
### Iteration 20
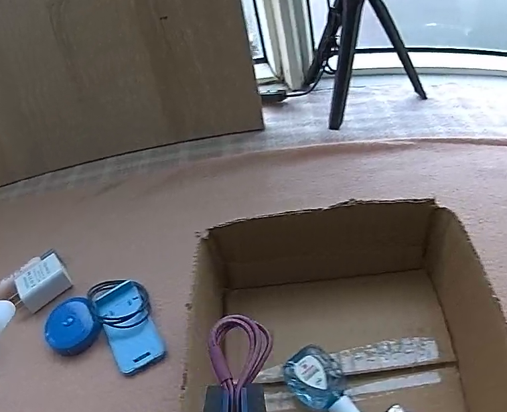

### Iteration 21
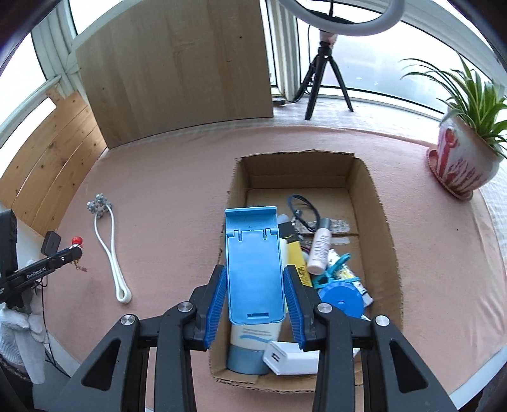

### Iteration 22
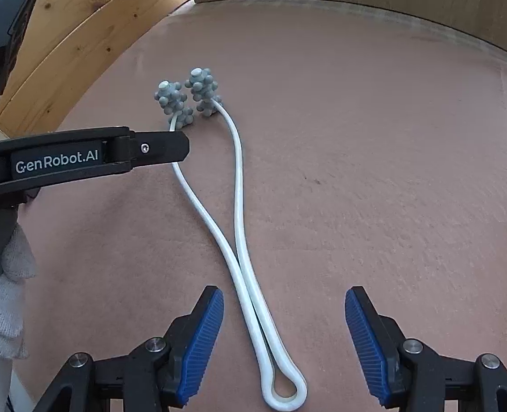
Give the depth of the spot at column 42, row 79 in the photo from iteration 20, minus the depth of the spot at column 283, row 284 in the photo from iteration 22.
10.6 in
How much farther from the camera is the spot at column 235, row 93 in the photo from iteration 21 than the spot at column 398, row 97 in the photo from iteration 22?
6.9 in
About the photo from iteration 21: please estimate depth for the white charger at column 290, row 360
Approx. 4.6 in
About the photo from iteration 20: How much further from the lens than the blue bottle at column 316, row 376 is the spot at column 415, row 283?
Approx. 2.1 in
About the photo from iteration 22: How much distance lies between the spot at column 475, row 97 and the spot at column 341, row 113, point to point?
Approx. 5.1 in
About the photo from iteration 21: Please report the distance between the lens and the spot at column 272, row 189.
Approx. 10.5 in
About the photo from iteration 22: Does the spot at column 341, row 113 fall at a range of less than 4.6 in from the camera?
No
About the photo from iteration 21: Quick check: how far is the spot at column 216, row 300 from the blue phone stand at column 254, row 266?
Approx. 1.4 in
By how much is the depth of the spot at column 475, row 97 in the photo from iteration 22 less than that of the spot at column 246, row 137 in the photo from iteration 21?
7.5 in
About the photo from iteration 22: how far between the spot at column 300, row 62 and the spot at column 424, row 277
Approx. 7.8 in
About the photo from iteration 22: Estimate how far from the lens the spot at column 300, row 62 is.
Approx. 8.6 in
